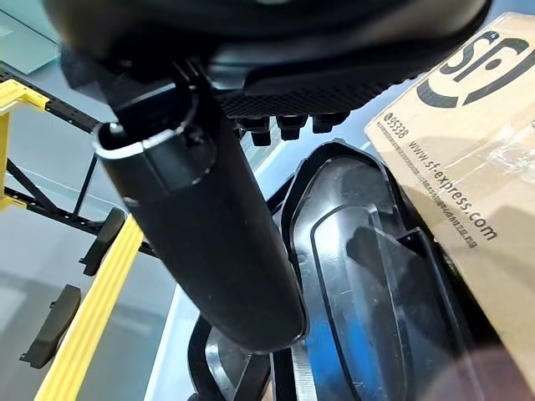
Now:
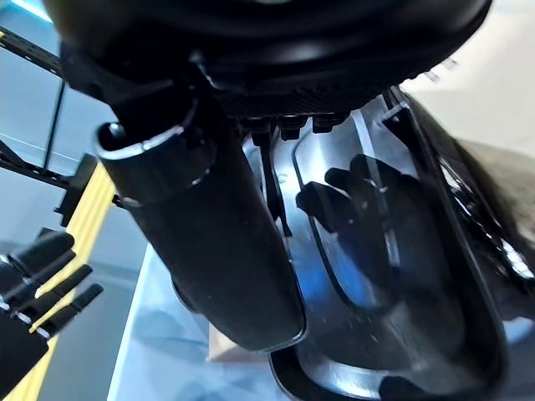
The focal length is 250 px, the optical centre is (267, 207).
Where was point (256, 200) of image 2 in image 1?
on the gripper
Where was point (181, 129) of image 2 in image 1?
on the gripper
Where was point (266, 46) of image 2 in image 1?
on the gripper
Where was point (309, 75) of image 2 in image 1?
on the gripper
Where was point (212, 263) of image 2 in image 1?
on the gripper
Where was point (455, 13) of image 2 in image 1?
on the gripper
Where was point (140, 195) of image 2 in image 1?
on the gripper
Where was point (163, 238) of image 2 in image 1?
on the gripper
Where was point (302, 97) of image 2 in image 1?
on the gripper
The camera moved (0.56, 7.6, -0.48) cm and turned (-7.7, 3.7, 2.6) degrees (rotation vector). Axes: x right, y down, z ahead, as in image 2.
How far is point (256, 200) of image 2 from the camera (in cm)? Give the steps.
Match in image 1: it moves with the camera, so can't triangulate
Estimated depth ~ 6.8 cm
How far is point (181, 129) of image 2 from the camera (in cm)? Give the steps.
Match in image 1: it moves with the camera, so can't triangulate
Estimated depth ~ 5.1 cm
